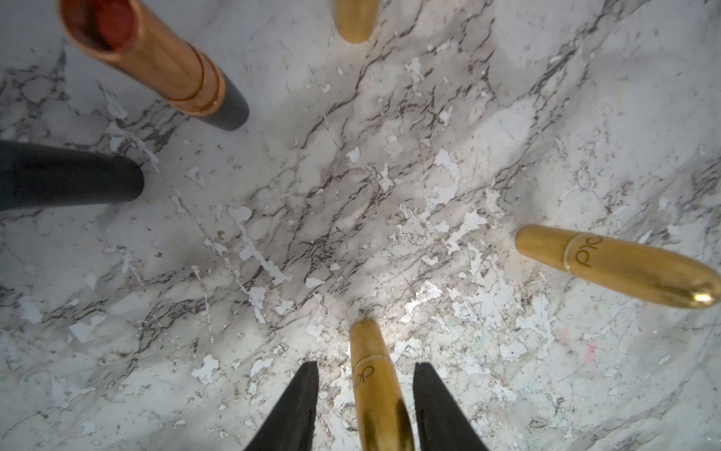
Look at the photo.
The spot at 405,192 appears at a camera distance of 13.1 cm.
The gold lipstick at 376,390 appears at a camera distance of 9.3 cm.
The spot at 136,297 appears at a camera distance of 12.4 cm.
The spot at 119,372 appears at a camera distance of 12.9 cm.
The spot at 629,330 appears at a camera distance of 16.4 cm.
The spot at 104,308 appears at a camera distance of 12.3 cm.
